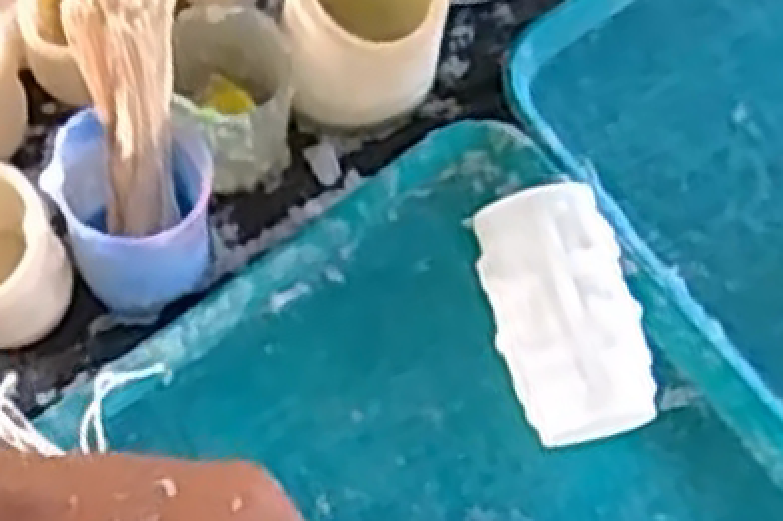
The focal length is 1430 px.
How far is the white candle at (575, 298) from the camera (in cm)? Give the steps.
Edges: (533, 186), (597, 440)
Physical size: about 12.9 cm
Size in pixels = sqrt((597 - 533)^2 + (440 - 186)^2) = 262 px
Depth = focal length * physical size / size in pixels = 1430 * 12.9 / 262 = 70.4 cm
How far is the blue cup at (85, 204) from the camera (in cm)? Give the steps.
Edges: (95, 113), (97, 299)
Physical size: about 9.1 cm
Size in pixels = sqrt((97 - 95)^2 + (299 - 113)^2) = 186 px
Depth = focal length * physical size / size in pixels = 1430 * 9.1 / 186 = 70.0 cm
